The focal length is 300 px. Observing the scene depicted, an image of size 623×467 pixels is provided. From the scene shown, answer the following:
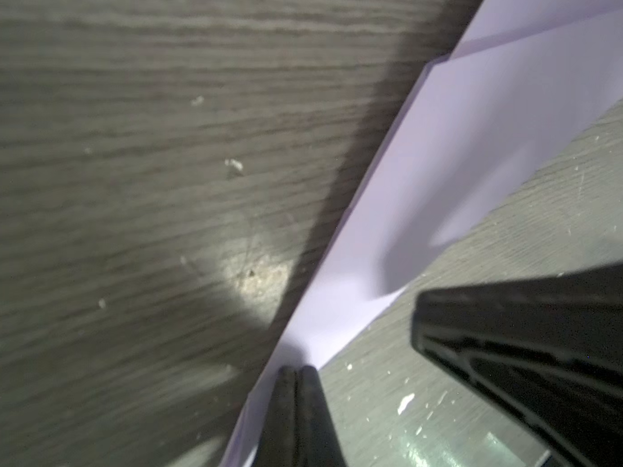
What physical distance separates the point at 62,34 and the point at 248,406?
3.76 inches

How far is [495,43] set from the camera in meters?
0.091

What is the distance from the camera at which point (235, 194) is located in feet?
0.234

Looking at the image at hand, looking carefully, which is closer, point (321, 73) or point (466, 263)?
point (321, 73)

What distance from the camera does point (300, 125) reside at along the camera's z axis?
0.245ft

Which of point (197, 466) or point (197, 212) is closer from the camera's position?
point (197, 212)

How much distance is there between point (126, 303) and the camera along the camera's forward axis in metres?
0.066

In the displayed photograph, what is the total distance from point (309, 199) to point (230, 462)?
8.0 centimetres

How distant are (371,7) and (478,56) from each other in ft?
0.124

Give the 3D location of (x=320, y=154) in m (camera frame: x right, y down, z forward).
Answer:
(0.002, -0.020, 0.081)

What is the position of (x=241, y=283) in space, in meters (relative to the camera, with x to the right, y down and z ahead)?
(-0.019, 0.012, 0.080)

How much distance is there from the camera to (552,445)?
0.263 ft

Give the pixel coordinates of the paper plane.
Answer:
(482, 142)

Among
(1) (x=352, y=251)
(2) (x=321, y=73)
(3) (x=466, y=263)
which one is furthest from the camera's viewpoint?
(3) (x=466, y=263)

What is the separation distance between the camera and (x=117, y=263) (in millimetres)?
62

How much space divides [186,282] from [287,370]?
40mm

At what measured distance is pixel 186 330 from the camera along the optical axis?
76mm

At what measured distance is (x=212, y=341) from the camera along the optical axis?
0.265 ft
